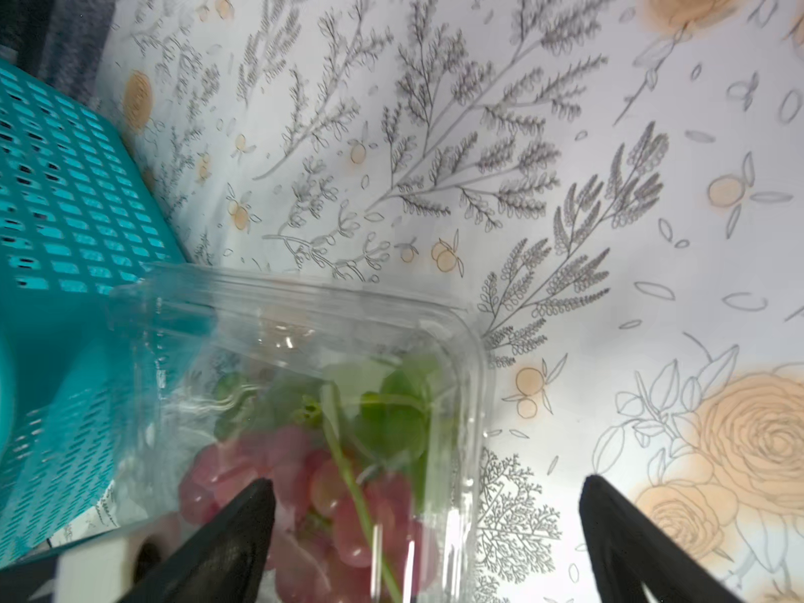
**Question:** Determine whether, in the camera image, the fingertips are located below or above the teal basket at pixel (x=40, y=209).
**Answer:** below

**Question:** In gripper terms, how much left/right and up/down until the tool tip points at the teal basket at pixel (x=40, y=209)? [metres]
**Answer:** left by 0.192 m, then up by 0.052 m

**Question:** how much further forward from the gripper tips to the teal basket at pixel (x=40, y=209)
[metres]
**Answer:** approximately 0.106 m

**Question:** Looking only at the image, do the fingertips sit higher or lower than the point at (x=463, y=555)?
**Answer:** higher

